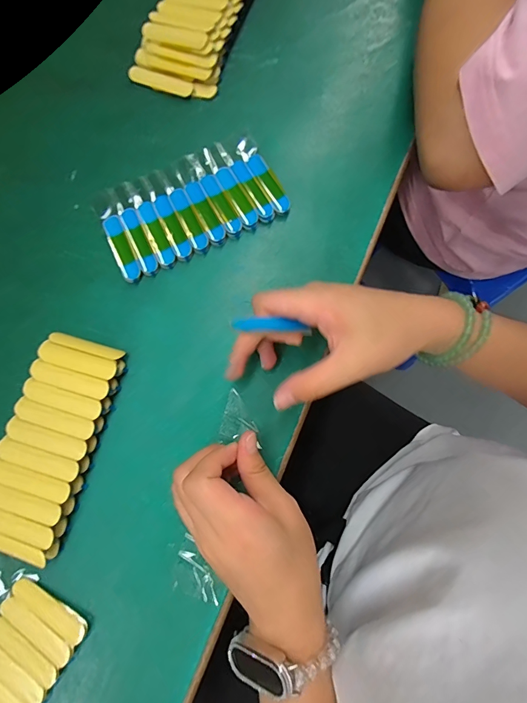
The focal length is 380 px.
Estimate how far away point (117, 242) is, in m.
0.319
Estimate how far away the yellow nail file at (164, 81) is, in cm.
35.1
